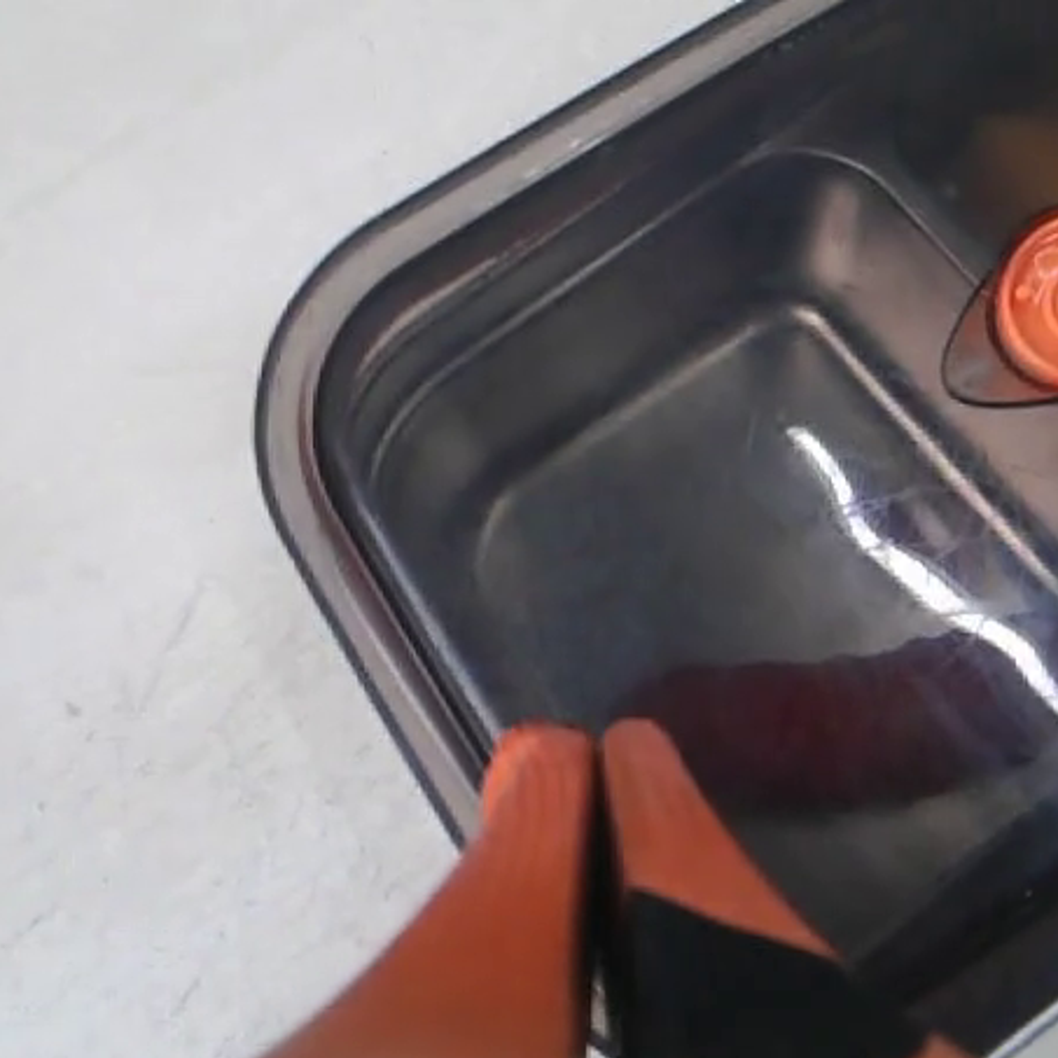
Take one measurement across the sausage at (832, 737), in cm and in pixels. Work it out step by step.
True span ≈ 3.0 cm
Edge pixels: (822, 661), (842, 811)
Apparent span = √((842 - 822)² + (811 - 661)²) = 151 px
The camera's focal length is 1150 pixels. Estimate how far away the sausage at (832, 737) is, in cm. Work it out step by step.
Depth = focal length · true span / apparent span = 1150 · 3.0 / 151 = 22.8 cm
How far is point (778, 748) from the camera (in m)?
0.232
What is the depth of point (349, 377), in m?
0.187
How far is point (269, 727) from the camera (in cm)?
24.5
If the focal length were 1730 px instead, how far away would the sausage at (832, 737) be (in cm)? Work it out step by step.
Depth = focal length · true span / apparent span = 1730 · 3.0 / 151 = 34.4 cm
